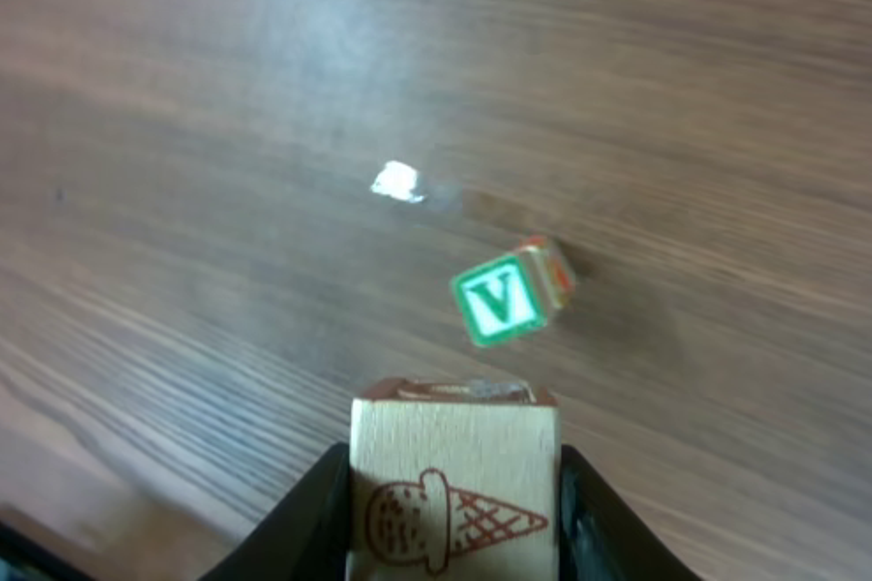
### Estimate the straight-line distance from the gripper tips to the red drawing. Reply in plain English.
The Euclidean distance from the gripper fingertips to the red drawing is 1.2 cm.

